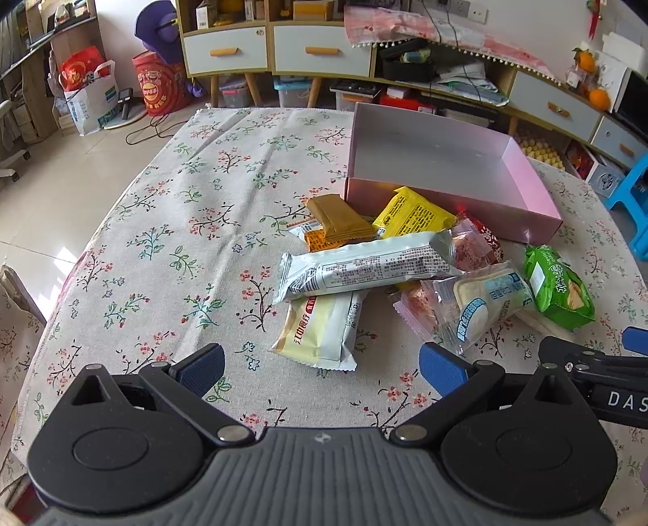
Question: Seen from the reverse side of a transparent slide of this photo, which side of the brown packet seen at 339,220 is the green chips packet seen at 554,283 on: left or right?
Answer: left

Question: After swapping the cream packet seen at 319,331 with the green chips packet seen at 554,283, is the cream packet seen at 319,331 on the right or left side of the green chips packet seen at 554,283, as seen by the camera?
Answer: right

